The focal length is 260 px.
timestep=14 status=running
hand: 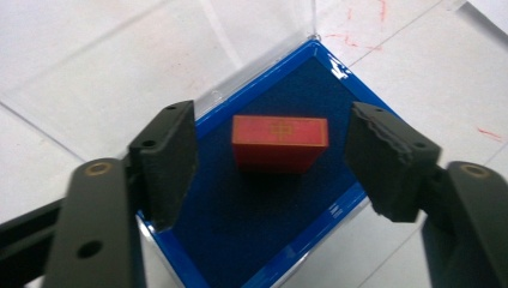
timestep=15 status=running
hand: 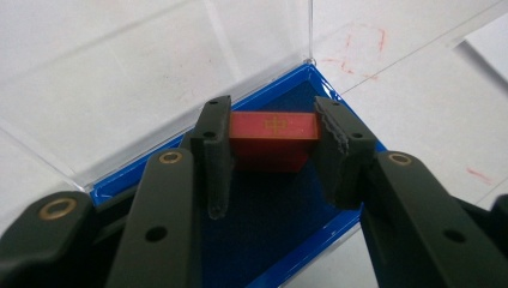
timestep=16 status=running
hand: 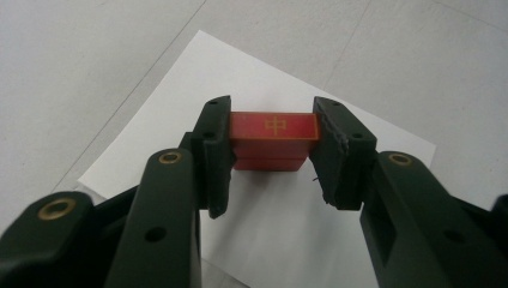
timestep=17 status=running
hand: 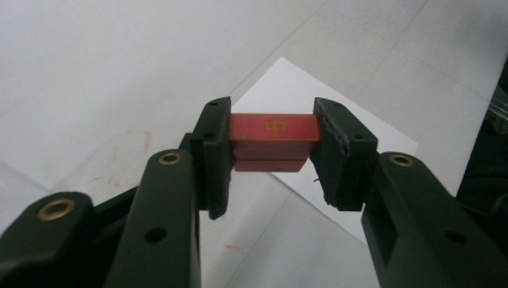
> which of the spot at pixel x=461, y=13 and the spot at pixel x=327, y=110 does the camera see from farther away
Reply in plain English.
The more distant is the spot at pixel x=461, y=13.
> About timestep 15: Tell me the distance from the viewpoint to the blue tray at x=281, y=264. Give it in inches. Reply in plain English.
4.4 in.
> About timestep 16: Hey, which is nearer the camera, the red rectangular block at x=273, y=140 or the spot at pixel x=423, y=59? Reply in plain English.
That's the red rectangular block at x=273, y=140.
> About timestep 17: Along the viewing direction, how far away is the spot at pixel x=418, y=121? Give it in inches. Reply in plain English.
9.4 in from the camera.
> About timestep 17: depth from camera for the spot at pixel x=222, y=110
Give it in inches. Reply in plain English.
I'd say 3.9 in.
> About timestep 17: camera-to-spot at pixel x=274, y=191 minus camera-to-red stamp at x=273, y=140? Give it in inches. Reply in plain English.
Close to 3.7 in.
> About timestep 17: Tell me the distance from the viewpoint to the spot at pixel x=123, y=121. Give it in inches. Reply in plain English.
It's 8.2 in away.
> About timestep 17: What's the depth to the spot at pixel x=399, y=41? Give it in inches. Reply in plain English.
Approximately 11.2 in.
